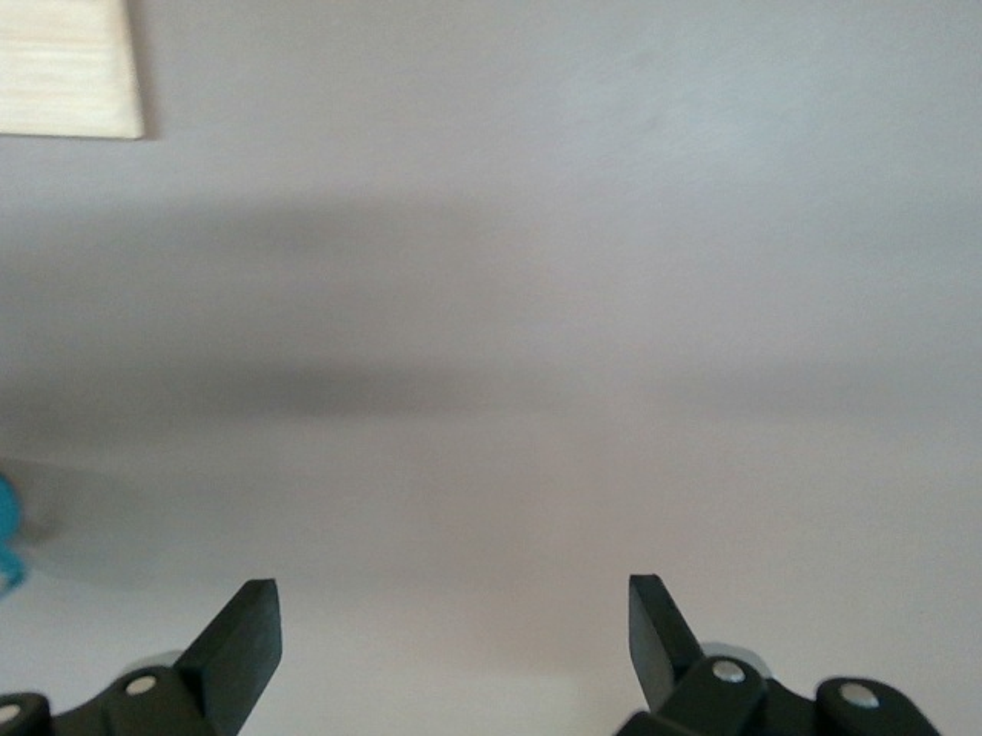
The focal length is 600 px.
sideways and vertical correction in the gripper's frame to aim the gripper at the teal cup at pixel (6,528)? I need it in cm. The alignment correction needed for the teal cup at pixel (6,528) in the gripper frame is 31.2 centimeters to the left and 7.2 centimeters down.
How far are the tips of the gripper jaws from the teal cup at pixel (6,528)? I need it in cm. roughly 39.1 centimeters
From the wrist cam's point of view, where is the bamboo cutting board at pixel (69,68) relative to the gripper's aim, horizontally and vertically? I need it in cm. About 21.2 centimeters to the left and 20.1 centimeters up.
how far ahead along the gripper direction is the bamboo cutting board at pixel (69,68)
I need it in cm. The bamboo cutting board at pixel (69,68) is 17.4 centimeters ahead.
